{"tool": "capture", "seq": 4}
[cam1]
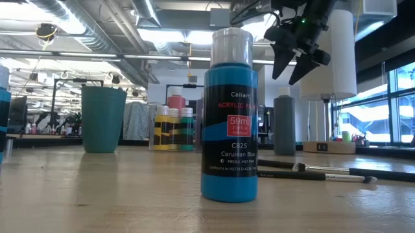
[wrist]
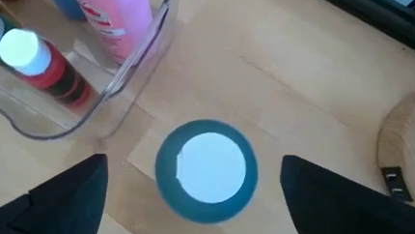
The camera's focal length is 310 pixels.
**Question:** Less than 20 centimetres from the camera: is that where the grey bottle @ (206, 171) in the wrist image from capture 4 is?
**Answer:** yes

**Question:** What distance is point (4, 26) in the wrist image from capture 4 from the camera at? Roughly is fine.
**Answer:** around 21 centimetres

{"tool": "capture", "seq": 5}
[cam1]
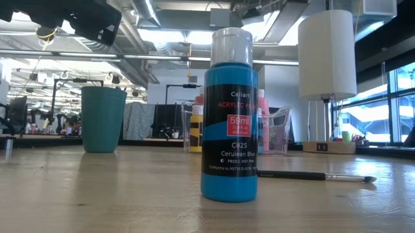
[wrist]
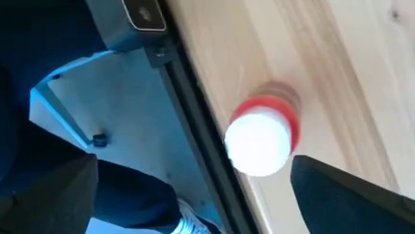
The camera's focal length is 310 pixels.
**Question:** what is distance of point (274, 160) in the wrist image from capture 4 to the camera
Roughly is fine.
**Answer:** around 29 centimetres

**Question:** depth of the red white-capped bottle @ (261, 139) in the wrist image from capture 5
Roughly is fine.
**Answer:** around 13 centimetres

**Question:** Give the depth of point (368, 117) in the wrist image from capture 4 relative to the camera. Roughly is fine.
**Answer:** around 31 centimetres

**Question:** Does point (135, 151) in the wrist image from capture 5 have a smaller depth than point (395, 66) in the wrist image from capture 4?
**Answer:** no

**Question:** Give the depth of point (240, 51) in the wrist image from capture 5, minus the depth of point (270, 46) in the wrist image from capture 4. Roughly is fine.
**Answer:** -9 centimetres

